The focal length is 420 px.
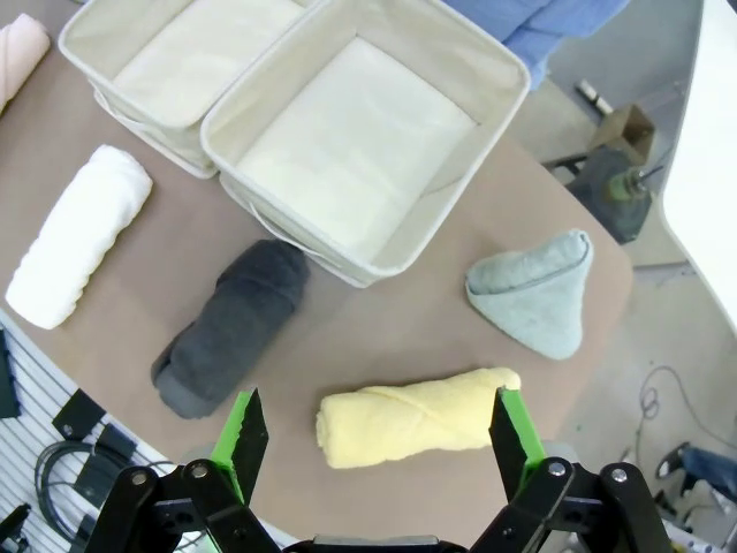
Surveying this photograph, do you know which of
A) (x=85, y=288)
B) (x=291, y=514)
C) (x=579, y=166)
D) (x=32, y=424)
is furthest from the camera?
(x=579, y=166)

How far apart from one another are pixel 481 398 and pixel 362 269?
0.697ft

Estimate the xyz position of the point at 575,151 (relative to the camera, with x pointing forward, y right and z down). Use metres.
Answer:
(1.611, 0.901, -0.588)

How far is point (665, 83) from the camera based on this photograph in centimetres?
144.6

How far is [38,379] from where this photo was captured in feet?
1.695

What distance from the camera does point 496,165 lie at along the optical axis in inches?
20.81

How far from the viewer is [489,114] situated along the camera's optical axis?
18.68 inches

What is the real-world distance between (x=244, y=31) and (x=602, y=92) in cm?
191.6

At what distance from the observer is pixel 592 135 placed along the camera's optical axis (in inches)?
64.88

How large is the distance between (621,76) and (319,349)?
79.01 inches

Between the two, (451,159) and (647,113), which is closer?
(451,159)

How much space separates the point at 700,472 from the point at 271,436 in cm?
234.0

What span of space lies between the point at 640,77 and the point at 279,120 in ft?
6.271

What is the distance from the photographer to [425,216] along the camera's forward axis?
407mm

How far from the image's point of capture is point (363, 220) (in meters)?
0.483

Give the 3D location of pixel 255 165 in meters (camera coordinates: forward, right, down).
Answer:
(0.460, -0.133, -0.140)

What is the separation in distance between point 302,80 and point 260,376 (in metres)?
0.351

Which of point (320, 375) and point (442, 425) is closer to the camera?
point (442, 425)

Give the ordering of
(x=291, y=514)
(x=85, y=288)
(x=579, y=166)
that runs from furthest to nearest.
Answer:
(x=579, y=166) → (x=291, y=514) → (x=85, y=288)

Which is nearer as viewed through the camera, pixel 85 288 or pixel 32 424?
pixel 85 288

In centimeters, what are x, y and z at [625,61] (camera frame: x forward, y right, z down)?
(148.0, 119.4, -104.4)

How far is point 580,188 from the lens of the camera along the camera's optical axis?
1.187 m

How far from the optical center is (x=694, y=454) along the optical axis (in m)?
1.646
